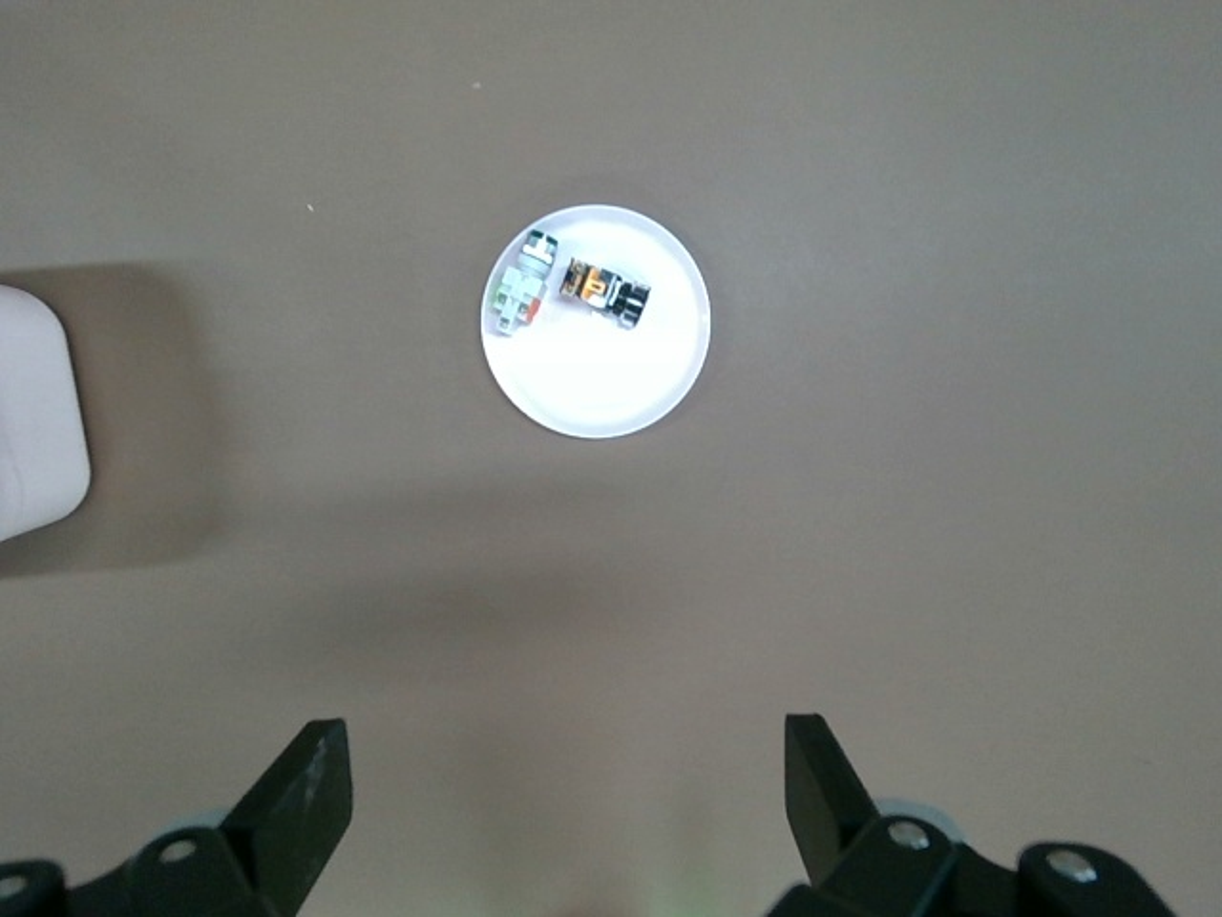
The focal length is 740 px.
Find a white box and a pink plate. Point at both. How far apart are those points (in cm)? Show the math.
White box: at (39, 430), depth ≈ 56.6 cm
Pink plate: at (596, 390), depth ≈ 61.5 cm
Gap in the image plane ≈ 43.1 cm
Depth gap = 61.5 - 56.6 = 4.9 cm
Distance = √(gap in the image plane² + depth gap²) = √(43.1² + 4.9²) = 43.4 cm
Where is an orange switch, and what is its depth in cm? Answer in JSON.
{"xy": [608, 293], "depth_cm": 57.3}
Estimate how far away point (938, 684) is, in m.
0.65
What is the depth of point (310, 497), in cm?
63.5
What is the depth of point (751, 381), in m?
0.61
